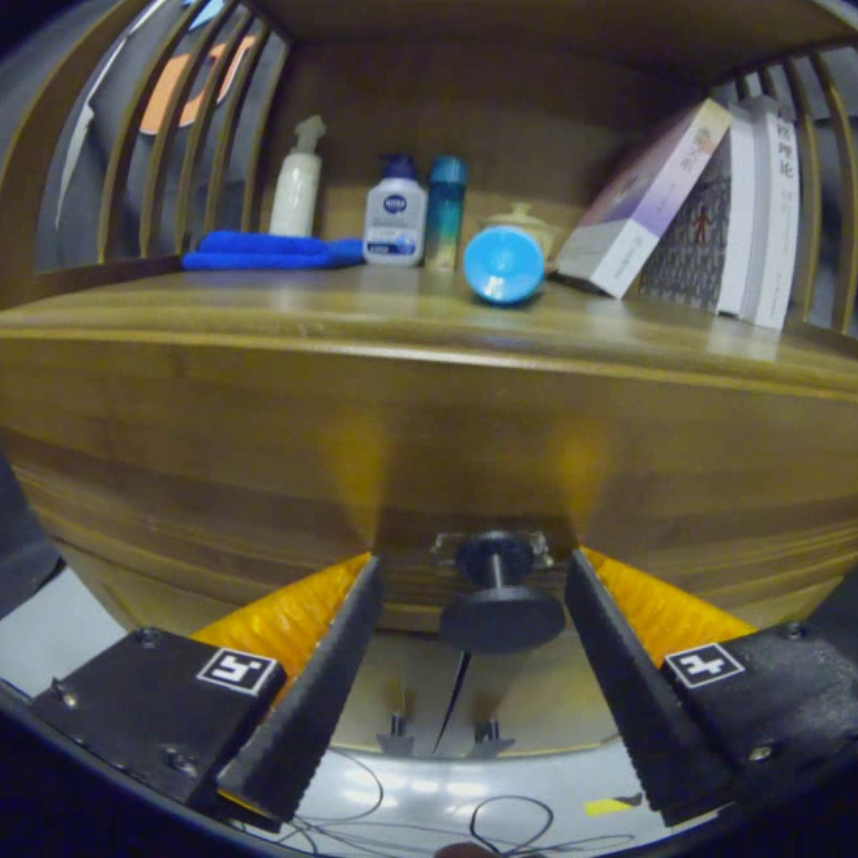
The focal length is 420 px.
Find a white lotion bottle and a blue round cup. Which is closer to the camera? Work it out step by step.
White lotion bottle: at (395, 213), depth ~ 39.3 cm
Blue round cup: at (503, 262), depth ~ 17.0 cm
Compare the depths: 17.0 < 39.3
Answer: blue round cup
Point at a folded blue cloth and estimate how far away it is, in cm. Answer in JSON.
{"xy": [264, 245], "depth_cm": 31.3}
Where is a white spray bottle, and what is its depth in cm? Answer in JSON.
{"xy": [297, 181], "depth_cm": 36.3}
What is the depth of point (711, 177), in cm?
28.0
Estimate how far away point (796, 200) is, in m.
0.243
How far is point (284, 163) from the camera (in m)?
0.360
